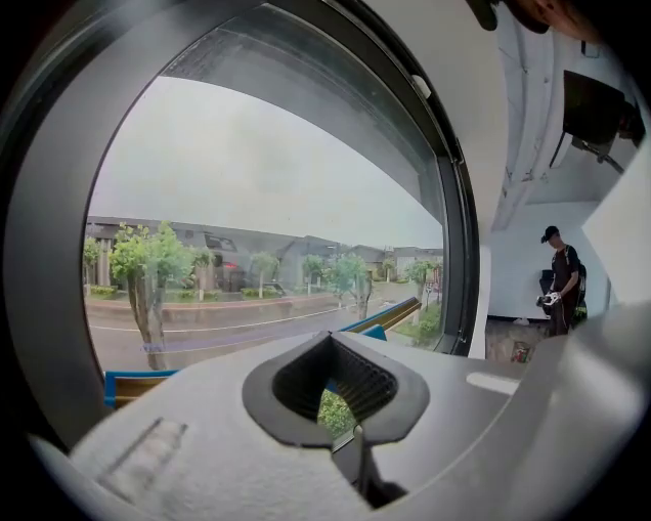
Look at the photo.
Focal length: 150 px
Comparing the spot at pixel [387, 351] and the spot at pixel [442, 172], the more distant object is the spot at pixel [442, 172].
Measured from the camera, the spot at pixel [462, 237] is 0.462 metres away.
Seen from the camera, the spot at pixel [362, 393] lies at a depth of 0.066 metres.
